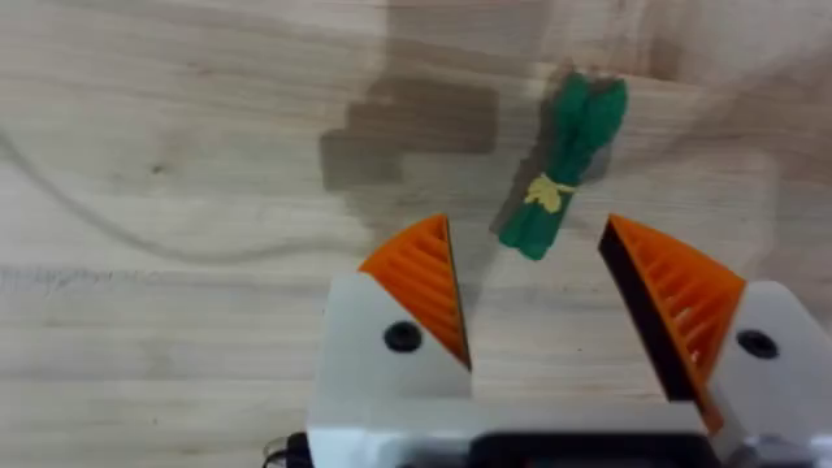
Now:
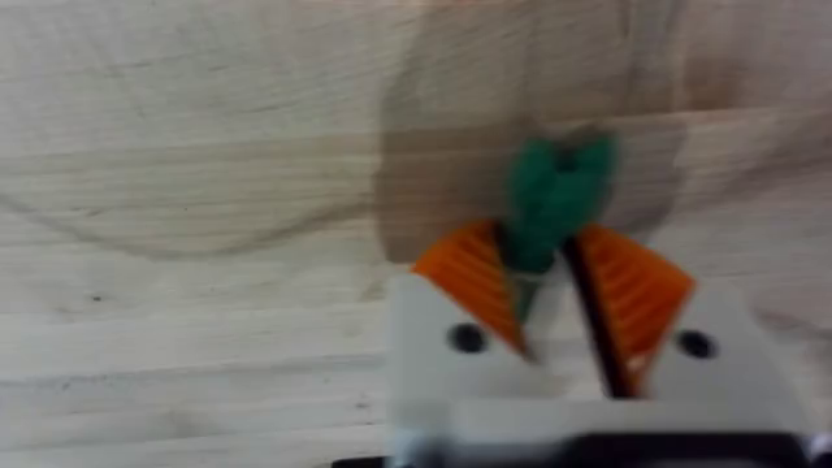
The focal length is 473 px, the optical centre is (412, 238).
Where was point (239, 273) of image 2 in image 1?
[297, 164]
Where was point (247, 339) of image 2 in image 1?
[273, 244]
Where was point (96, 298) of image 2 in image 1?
[157, 169]
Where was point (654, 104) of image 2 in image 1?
[629, 67]
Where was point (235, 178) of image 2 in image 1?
[333, 66]
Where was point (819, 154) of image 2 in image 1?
[721, 130]
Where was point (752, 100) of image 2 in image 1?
[686, 77]
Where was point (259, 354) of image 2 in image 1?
[276, 264]
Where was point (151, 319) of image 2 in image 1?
[195, 203]
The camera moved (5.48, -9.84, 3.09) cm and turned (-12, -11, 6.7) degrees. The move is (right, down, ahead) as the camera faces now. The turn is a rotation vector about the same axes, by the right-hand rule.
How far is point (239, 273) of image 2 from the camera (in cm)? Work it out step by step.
Same point in image 1: (297, 164)
Lens distortion: small
Corrected for the turn = (297, 164) rotated by (12, 11, -6.7) degrees = (373, 71)
Shift in y = 71 − 273 = -202 px
Pixels from centre = 71 − 238 = -167 px
Depth = (focal length × move down − pixels from centre × move ahead) ÷ shift = (473 × (-9.84) − (-167) × 3.09) ÷ (-202) = (-4654.32 − (-516.03)) ÷ (-202) = -4138.29 ÷ (-202) = 20.5 cm
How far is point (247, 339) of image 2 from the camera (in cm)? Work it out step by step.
Same point in image 1: (273, 244)
Lens distortion: small
Corrected for the turn = (273, 244) rotated by (12, 11, -6.7) degrees = (362, 156)
Shift in y = 156 − 339 = -183 px
Pixels from centre = 156 − 238 = -82 px
Depth = (focal length × move down − pixels from centre × move ahead) ÷ shift = (473 × (-9.84) − (-82) × 3.09) ÷ (-183) = (-4654.32 − (-253.38)) ÷ (-183) = -4400.94 ÷ (-183) = 24.0 cm
